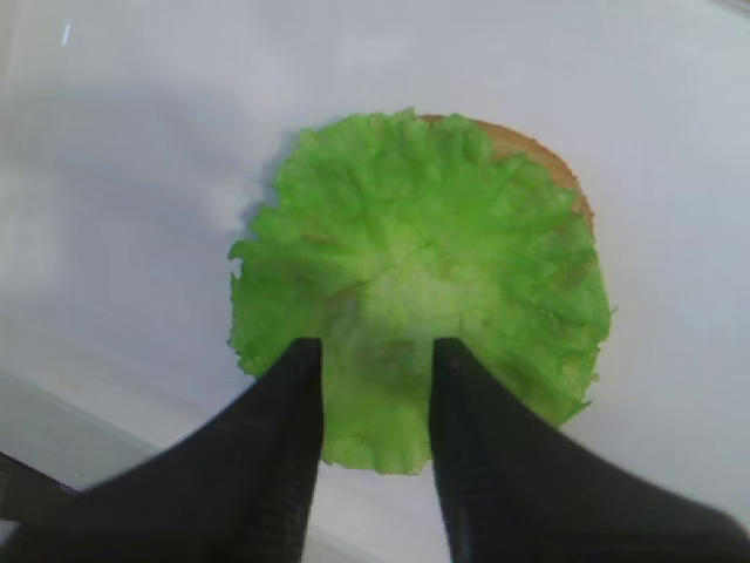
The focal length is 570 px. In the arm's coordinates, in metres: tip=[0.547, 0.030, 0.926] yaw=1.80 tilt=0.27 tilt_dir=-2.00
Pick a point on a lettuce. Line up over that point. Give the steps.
Lettuce: pixel (402, 239)
Spot straight below the gripper: (417, 302)
Gap right in the picture ≈ -0.005 m
Gap up in the picture ≈ 0.020 m
Picture right, in the arm's axes = (cos(yaw), sin(yaw)) = (cos(1.80), sin(1.80)) = (-0.227, 0.974)
Picture up, in the arm's axes = (-sin(yaw), cos(yaw)) = (-0.974, -0.227)
Move = gap right * picture right + gap up * picture up = -0.005 * (-0.227, 0.974) + 0.020 * (-0.974, -0.227) = (-0.018, -0.009) m
Target = tip + move = (0.547, 0.030) + (-0.018, -0.009) = (0.529, 0.021) m
Length of the move = sqrt((-0.018)^2 + (-0.009)^2) = 0.02012 m
Lined up to begin with (within 0.02 m)? 0.02012 >= 0.02, so no
